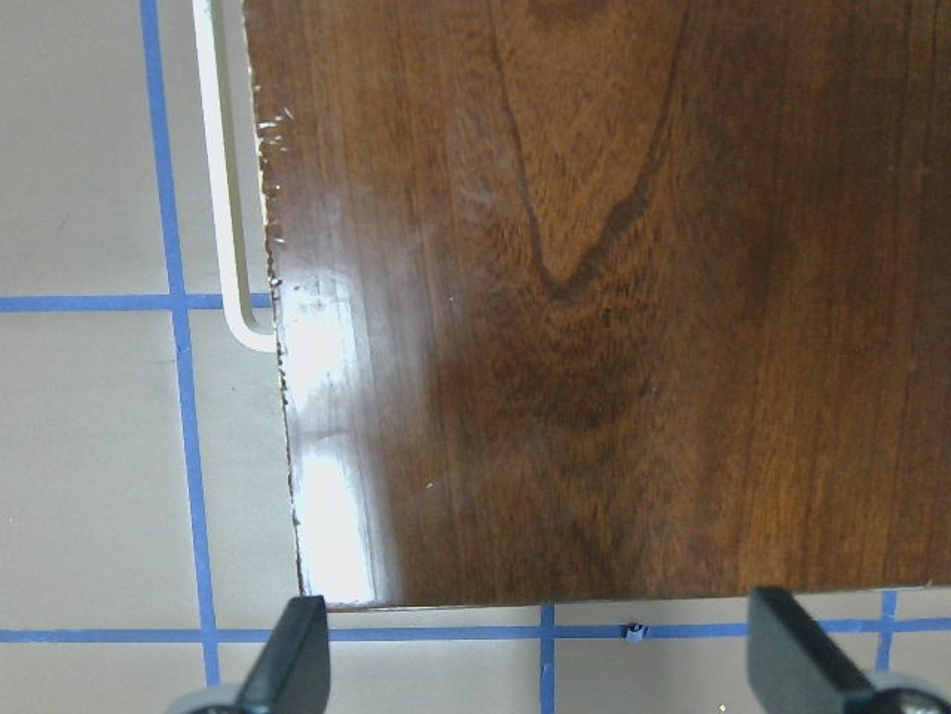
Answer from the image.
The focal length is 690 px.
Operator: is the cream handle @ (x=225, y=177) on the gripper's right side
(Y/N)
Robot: N
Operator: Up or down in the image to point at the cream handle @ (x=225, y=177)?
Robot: Up
